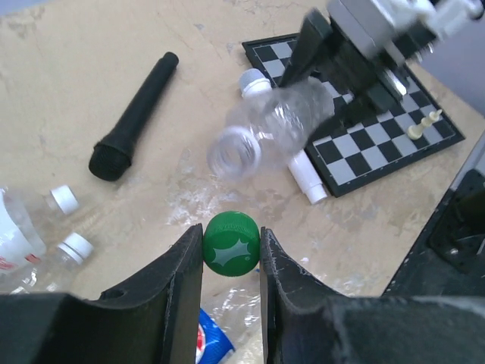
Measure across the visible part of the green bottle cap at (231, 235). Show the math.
True size ≈ 3.1 cm
Endpoints: (231, 211), (231, 276)
Size in pixels = 276 - 211 = 65 px
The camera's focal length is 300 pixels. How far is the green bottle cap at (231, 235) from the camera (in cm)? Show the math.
Depth = focal length × true size / size in pixels = 300 × 3.1 / 65 = 14.3 cm
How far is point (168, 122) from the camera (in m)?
0.44
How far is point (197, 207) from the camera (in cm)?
39.7
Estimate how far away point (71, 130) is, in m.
0.40
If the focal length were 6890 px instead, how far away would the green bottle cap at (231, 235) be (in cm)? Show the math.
Depth = focal length × true size / size in pixels = 6890 × 3.1 / 65 = 328.6 cm
